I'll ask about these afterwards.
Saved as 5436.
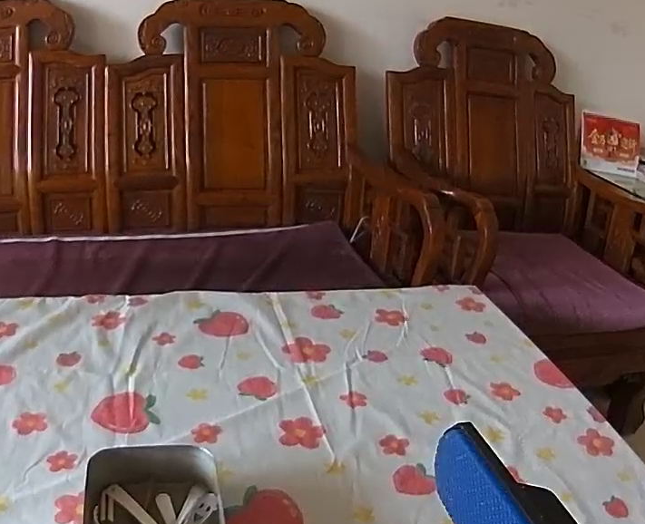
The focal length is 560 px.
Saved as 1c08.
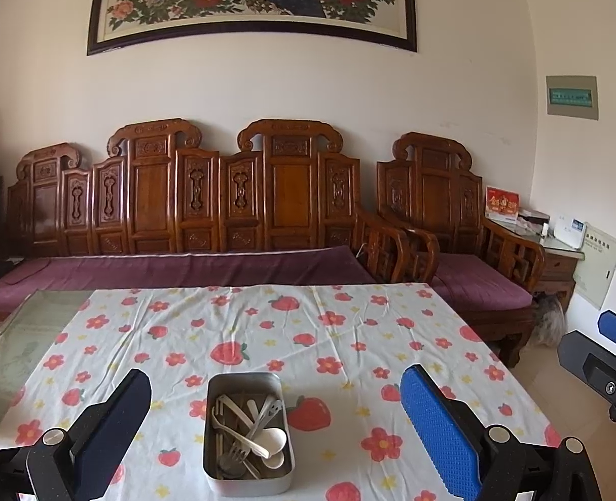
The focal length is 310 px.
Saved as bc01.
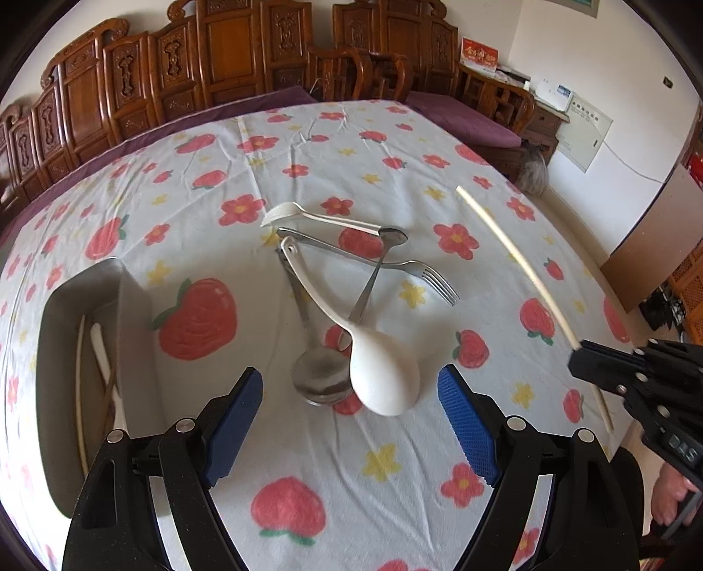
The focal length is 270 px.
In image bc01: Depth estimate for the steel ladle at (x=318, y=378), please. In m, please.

0.2 m

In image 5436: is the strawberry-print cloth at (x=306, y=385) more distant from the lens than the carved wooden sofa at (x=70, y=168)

No

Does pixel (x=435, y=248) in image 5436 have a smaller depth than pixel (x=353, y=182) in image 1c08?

Yes

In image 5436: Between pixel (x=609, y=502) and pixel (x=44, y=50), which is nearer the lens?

Pixel (x=609, y=502)

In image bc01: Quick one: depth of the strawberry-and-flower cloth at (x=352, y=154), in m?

0.4 m

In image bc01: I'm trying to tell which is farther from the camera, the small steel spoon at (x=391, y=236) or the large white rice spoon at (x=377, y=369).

The small steel spoon

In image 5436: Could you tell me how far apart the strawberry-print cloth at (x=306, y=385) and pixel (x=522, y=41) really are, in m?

1.5 m

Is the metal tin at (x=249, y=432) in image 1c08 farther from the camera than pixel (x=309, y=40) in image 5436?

No

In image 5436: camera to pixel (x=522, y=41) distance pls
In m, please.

1.7 m

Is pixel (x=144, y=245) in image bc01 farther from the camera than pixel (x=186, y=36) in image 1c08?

No

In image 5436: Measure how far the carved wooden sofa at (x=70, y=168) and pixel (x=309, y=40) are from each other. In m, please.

0.8 m

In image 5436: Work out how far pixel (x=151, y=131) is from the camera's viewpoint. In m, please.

1.4 m

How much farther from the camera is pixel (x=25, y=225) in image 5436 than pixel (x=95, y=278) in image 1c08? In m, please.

0.3 m

